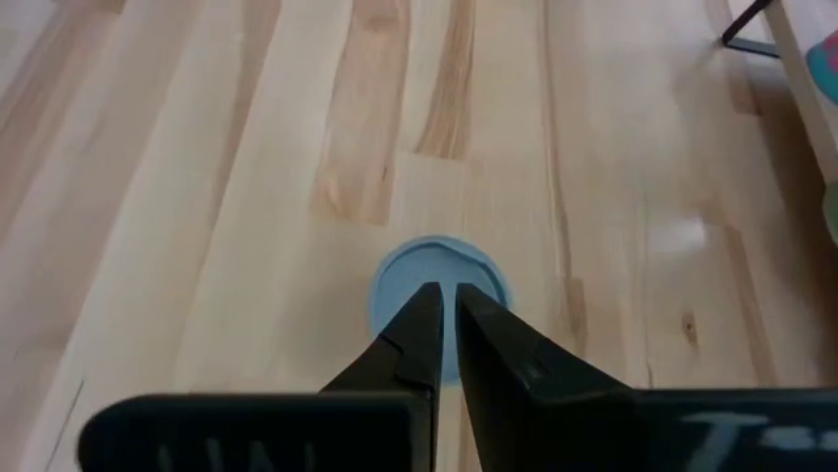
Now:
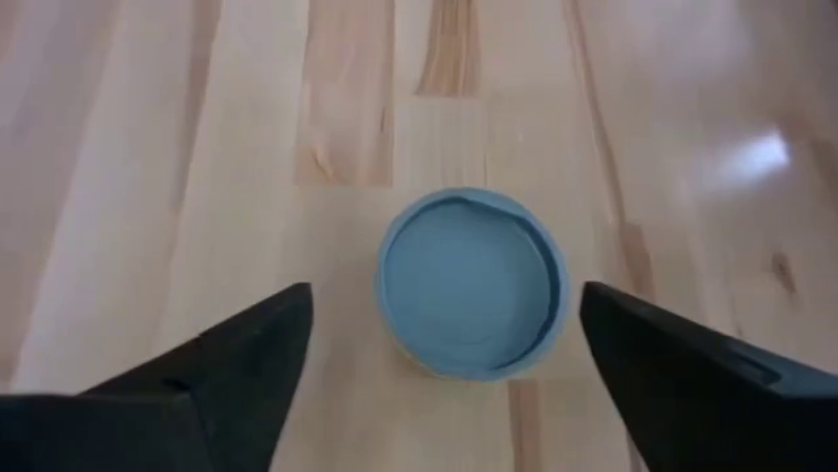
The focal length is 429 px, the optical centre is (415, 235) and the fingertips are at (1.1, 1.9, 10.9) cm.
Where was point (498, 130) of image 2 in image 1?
[477, 190]
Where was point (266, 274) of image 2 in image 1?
[279, 286]
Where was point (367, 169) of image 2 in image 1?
[369, 210]
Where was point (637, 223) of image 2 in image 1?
[579, 278]
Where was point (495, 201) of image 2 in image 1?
[466, 249]
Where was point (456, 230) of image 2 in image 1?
[434, 268]
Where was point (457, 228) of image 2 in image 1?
[435, 267]
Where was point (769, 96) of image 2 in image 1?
[696, 185]
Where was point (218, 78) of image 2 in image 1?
[255, 120]
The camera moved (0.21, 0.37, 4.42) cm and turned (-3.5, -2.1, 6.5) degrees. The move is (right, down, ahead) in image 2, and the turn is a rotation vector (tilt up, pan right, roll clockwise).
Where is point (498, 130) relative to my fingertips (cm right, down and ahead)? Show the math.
Match in image 1: (477, 190)
Lens distortion: small
Without the rotation = (477, 190) rotated by (3.5, 2.1, -6.5) degrees = (487, 155)
Shift in y = 155 - 130 = 25 px
Pixels from centre = 155 - 235 = -80 px
Depth = (focal length * move down - pixels from centre * move ahead) / shift = (429 * 0.37 - (-80) * 4.42) / 25 = (158.73 - (-353.6)) / 25 = 512.33 / 25 = 20.5 cm
Right of the camera = (x - centre x) * depth / focal length = (498 - 415) * 20.5 / 429 = 4.0 cm
Down from the camera = (y - centre y) * depth / focal length = (130 - 235) * 20.5 / 429 = -5.0 cm
Offset = (right, down, depth) - fingertips = (4.0, -5.0, 20.5) - (1.1, 1.9, 10.9) = (2.9, -6.9, 9.6) cm
If I closed now, would that point be between the fingertips? no
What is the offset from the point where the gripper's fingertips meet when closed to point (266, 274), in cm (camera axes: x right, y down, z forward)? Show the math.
Match in image 1: (279, 286)
Lens distortion: small
Without the rotation = (279, 286) rotated by (3.5, 2.1, -6.5) degrees = (302, 273)
Shift in x = 302 - 266 = 36 px
Pixels from centre = 302 - 415 = -113 px
Depth = (focal length * move right - pixels from centre * move ahead) / shift = (429 * 0.21 - (-113) * 4.42) / 36 = (90.09 - (-499.46)) / 36 = 589.55 / 36 = 16.4 cm
Right of the camera = (x - centre x) * depth / focal length = (266 - 415) * 16.4 / 429 = -5.7 cm
Down from the camera = (y - centre y) * depth / focal length = (274 - 235) * 16.4 / 429 = 1.5 cm
Offset = (right, down, depth) - fingertips = (-5.7, 1.5, 16.4) - (1.1, 1.9, 10.9) = (-6.8, -0.4, 5.5) cm
If I closed now, would that point be between the fingertips? no
